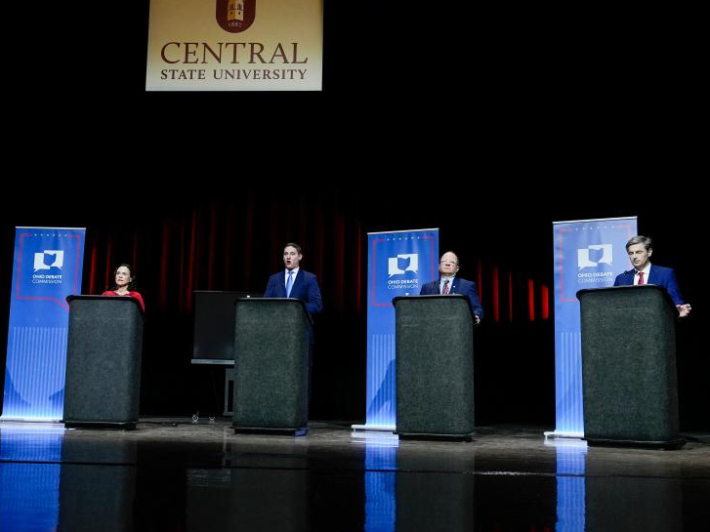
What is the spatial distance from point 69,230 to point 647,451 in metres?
5.14

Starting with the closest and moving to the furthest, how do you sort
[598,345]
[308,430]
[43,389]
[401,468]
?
[401,468]
[598,345]
[308,430]
[43,389]

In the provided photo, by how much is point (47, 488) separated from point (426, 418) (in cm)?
311

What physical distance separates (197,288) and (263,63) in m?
2.46

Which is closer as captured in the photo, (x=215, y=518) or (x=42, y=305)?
(x=215, y=518)

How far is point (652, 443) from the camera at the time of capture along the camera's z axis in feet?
12.6

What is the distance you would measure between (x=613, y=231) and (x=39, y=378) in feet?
17.1

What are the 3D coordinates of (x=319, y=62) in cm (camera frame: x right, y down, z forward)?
(-34, -192, 640)

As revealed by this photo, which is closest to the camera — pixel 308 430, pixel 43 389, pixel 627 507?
pixel 627 507

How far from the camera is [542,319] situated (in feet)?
22.4

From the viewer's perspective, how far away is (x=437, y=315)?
4.40 metres

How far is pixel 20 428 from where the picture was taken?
4.69 meters

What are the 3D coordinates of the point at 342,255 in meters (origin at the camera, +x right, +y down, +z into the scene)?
(-0.15, -0.11, 7.20)

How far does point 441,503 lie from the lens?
1.52 m

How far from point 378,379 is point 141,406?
2784 millimetres

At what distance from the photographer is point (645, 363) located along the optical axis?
3.92 m

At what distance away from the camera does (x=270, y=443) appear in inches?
141

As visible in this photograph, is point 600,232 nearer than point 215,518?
No

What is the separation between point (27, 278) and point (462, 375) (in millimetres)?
4233

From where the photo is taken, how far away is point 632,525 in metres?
1.29

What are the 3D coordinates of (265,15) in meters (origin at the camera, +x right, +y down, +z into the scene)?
(-0.88, -2.42, 6.48)

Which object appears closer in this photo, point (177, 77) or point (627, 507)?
point (627, 507)

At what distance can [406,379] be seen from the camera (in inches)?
176
